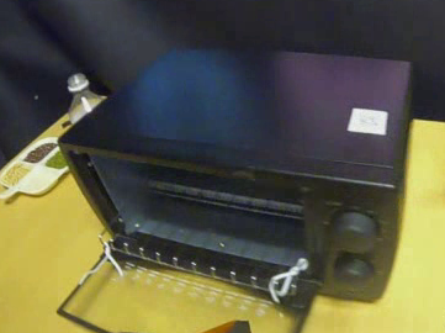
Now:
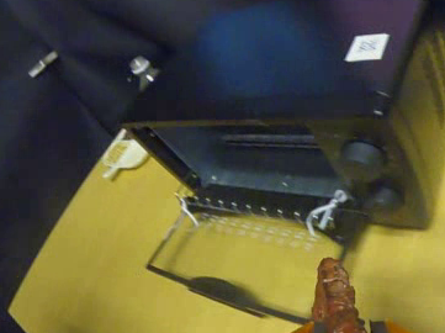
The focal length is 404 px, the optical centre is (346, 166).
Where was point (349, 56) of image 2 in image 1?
[351, 126]
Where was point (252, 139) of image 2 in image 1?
[183, 191]
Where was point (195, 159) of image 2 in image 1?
[124, 201]
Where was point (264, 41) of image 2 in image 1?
[242, 90]
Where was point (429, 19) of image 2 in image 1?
[410, 102]
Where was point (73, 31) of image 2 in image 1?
out of view
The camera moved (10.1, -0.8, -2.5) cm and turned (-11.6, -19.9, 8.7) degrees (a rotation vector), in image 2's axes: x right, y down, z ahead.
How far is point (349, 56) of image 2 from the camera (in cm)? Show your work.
Match in image 1: (351, 126)
Lens distortion: too large to triangulate
Depth by eye ≈ 33.4 cm
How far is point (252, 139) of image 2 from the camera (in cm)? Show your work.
Match in image 1: (183, 191)
Lens distortion: too large to triangulate
Depth by eye ≈ 55.1 cm
